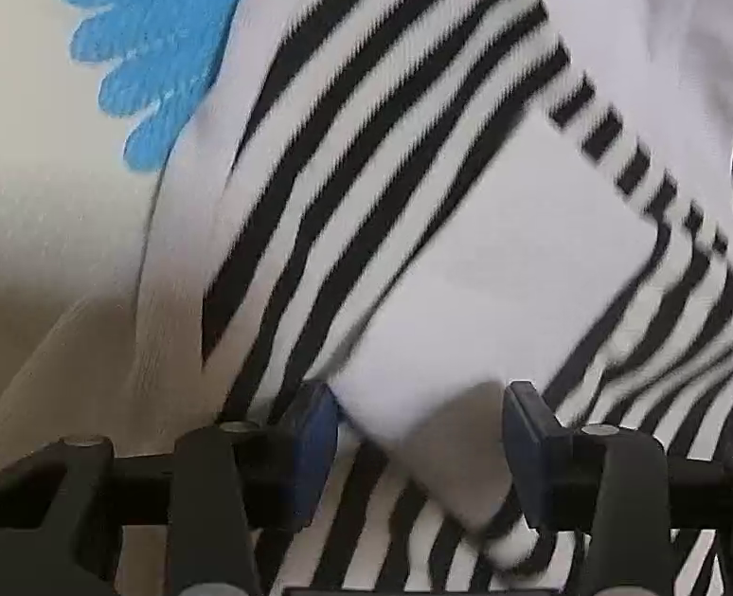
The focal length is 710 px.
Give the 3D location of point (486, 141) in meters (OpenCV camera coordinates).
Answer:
(0.034, -0.044, 0.193)

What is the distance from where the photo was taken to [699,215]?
0.759ft

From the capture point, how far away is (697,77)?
233mm

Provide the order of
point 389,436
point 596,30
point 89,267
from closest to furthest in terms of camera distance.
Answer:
1. point 89,267
2. point 389,436
3. point 596,30

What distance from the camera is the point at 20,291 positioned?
145 mm

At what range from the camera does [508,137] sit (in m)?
0.20

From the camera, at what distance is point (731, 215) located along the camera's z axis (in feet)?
0.79

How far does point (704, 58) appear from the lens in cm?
23.1

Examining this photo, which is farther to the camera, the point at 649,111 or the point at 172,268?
the point at 649,111

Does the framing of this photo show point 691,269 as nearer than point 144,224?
No

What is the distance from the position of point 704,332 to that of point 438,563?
12.3cm

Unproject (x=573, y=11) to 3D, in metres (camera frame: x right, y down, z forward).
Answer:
(0.068, -0.094, 0.211)

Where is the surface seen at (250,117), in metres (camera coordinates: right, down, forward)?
(-0.027, -0.041, 0.158)

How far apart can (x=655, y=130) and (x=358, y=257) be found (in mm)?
123

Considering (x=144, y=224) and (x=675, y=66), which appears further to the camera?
(x=675, y=66)

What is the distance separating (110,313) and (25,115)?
0.05 m

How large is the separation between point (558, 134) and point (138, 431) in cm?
14.6

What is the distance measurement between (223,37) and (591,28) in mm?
123

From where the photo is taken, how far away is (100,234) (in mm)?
153

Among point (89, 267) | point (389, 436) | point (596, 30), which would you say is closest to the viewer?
point (89, 267)

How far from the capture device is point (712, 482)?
8.7 cm

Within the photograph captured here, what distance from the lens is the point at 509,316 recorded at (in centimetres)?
19.5
